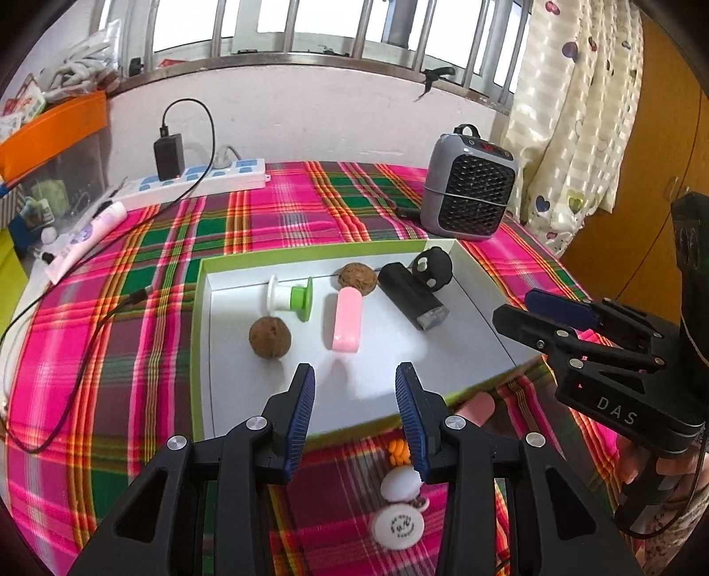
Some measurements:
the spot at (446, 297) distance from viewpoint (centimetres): 24.8
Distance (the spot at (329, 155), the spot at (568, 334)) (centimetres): 54.6
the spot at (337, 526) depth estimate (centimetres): 11.1
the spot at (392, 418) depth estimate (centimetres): 13.1
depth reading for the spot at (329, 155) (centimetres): 51.6
